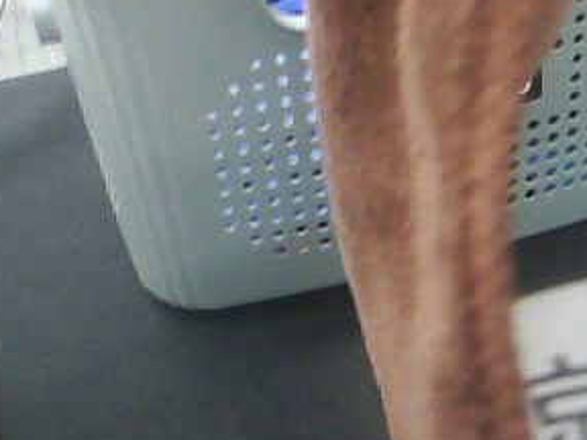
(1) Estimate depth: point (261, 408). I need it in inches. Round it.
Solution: Somewhere near 17 in.
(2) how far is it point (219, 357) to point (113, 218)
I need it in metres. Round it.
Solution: My estimate is 0.12 m.
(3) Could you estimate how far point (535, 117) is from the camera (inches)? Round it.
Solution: Maybe 17 in.
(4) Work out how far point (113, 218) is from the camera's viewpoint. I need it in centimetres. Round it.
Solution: 54 cm from the camera.
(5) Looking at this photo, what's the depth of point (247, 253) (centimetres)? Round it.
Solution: The camera is 46 cm from point (247, 253).
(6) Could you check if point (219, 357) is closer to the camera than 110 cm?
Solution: yes
